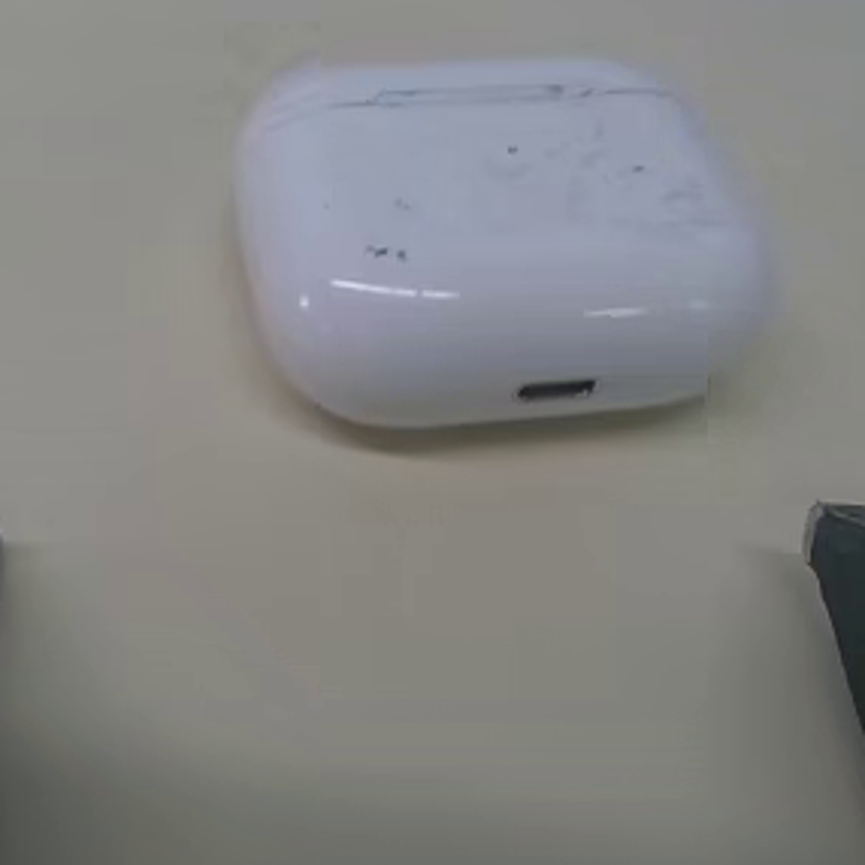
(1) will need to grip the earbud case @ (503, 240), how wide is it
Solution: ~4.8 centimeters.
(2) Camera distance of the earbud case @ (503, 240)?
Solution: ~10.9 centimeters.
